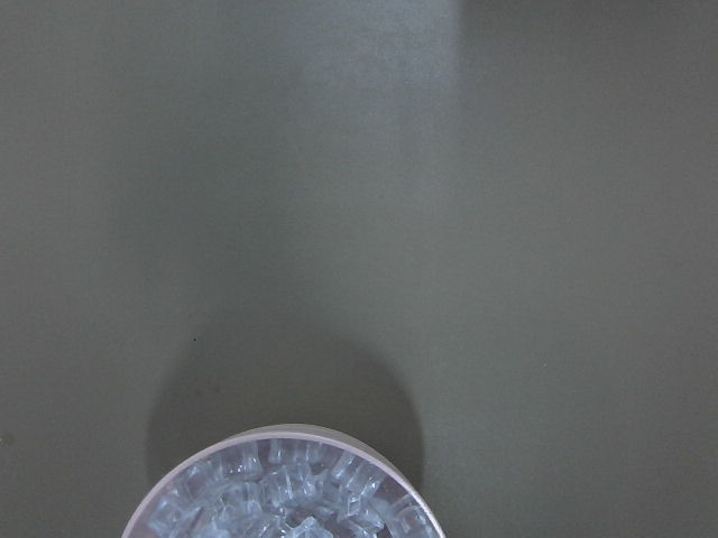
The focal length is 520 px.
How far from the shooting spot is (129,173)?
37.9 centimetres

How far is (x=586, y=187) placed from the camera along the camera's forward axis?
0.374 metres

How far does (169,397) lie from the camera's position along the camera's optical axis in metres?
0.384

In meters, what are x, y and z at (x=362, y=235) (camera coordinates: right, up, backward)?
(0.002, 0.023, -0.378)

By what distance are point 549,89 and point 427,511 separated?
0.965 feet

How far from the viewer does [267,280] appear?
38.0cm

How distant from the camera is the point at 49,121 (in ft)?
1.244

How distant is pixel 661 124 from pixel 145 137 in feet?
1.224

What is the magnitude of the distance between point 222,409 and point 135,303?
102 mm

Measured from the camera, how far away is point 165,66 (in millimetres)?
377

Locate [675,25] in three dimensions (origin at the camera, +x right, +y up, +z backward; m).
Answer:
(0.226, 0.174, -0.370)

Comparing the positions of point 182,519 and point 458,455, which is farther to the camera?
point 458,455

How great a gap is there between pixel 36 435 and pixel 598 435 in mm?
416

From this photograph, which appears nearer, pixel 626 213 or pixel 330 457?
pixel 330 457

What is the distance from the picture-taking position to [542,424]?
37.9 cm

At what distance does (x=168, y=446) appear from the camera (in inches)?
15.16

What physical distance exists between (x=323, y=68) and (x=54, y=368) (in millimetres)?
297

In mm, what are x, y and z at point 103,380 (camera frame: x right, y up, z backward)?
(-190, -84, -384)

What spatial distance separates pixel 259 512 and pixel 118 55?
33.4 cm

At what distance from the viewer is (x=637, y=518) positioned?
0.380 meters

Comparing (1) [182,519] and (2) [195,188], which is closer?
(1) [182,519]
